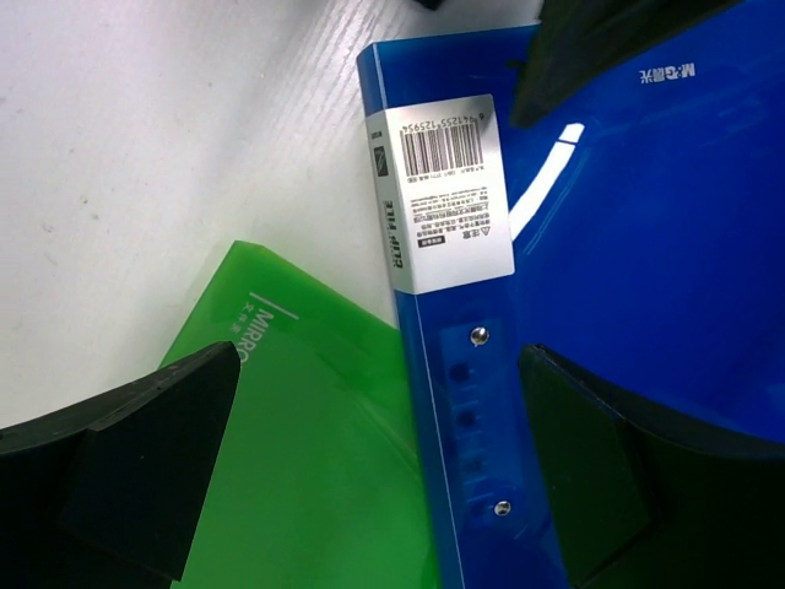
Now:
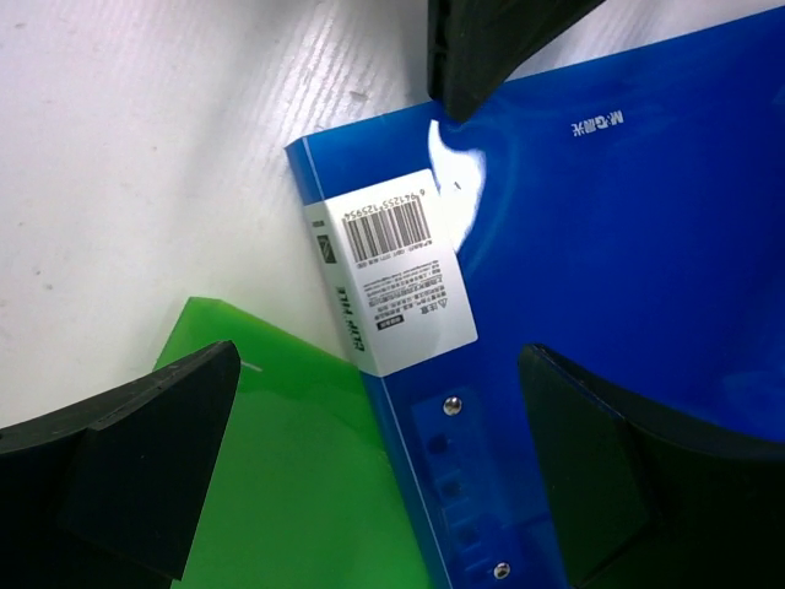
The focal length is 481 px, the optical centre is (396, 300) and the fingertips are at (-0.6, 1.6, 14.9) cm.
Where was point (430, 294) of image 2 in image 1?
[474, 220]
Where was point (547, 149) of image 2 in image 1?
[613, 93]
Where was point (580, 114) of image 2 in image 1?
[651, 61]
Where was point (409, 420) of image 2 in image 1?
[435, 343]
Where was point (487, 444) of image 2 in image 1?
[507, 378]
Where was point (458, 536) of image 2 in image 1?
[465, 466]
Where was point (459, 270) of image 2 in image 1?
[506, 200]
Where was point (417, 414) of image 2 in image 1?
[444, 338]
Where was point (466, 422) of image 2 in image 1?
[490, 355]
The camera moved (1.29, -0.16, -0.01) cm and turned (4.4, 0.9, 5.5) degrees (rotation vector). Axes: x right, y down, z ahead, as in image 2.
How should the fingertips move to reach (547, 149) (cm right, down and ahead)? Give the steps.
Same point in image 1: (613, 93)
Lens distortion: small
Without the rotation = (613, 93) rotated by (-4.4, -0.9, -5.5) degrees = (579, 118)
Disparity in x = 579 - 547 = 32 px
Pixels from centre = 579 - 396 = 183 px
Depth = (focal length * move right - pixels from centre * move ahead) / disparity = (481 * 1.29 - 183 * (-0.01)) / 32 = (620.49 - (-1.83)) / 32 = 622.32 / 32 = 19.4 cm
Right of the camera: about 6.2 cm
Down from the camera: about -6.2 cm
Offset = (right, down, depth) - fingertips = (6.2, -6.2, 19.4) - (-0.6, 1.6, 14.9) = (6.8, -7.8, 4.5) cm
Between the fingers? no
